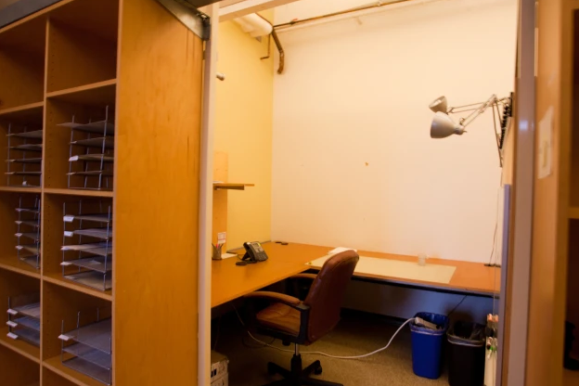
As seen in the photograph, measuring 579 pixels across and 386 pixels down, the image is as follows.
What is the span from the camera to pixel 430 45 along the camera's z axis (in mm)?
3101

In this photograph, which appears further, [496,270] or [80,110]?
[496,270]

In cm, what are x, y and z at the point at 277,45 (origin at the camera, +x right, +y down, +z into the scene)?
(-13, -172, 382)

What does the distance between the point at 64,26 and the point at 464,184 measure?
3.06 m

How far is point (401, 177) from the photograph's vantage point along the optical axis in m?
3.26

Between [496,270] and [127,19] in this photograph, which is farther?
[496,270]

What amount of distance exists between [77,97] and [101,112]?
0.75ft

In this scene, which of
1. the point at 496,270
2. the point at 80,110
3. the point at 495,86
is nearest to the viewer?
the point at 80,110

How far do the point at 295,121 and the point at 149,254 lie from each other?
291 centimetres

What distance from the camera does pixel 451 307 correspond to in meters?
3.01

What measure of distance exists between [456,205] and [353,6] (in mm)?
2315

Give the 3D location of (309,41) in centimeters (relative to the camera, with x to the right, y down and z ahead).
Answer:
(24, -177, 379)

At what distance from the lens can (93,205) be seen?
67.7 inches

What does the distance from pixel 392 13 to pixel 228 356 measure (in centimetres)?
359

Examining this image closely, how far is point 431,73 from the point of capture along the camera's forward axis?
3.10m

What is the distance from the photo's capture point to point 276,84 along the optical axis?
4.02 metres

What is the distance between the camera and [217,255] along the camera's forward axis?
2930 millimetres

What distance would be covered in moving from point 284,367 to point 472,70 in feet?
9.82

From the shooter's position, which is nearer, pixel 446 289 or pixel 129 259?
pixel 129 259

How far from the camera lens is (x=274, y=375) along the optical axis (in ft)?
8.08

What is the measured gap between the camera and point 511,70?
2.74 metres

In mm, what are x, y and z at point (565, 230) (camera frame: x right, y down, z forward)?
(484, 66, 546)

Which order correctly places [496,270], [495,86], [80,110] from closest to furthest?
[80,110]
[496,270]
[495,86]
